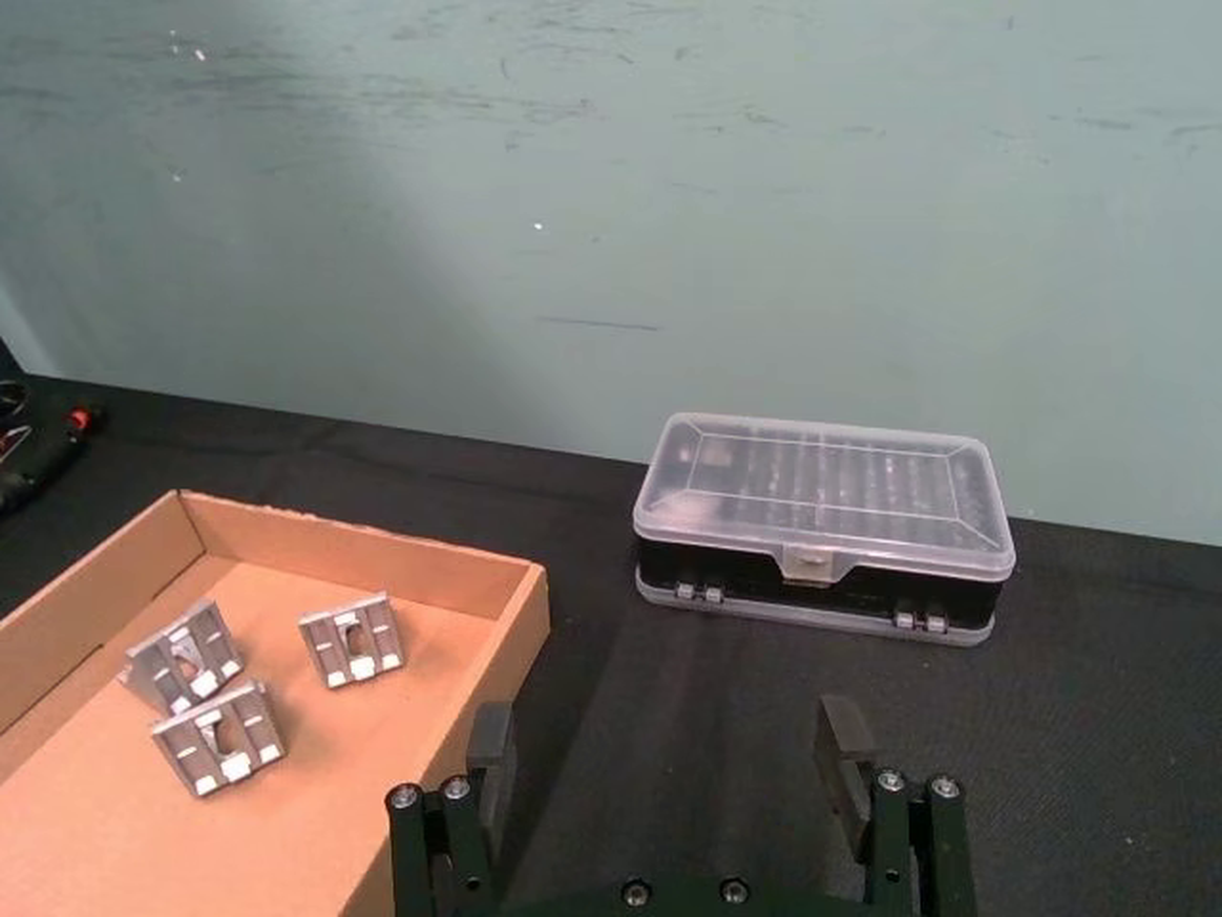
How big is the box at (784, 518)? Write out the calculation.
Actual size ≈ 15.6 cm
Edge pixels: (637, 500), (1013, 547)
Apparent size = √((1013 - 637)² + (547 - 500)²) = 379 px
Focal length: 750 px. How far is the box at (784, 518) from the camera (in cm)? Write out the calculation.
Depth = focal length × actual size / apparent size = 750 × 15.6 / 379 = 30.9 cm
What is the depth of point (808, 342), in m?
0.65
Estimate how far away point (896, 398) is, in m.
0.65
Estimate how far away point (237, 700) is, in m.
0.28
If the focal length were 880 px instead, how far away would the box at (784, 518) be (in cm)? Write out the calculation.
Depth = focal length × actual size / apparent size = 880 × 15.6 / 379 = 36.2 cm
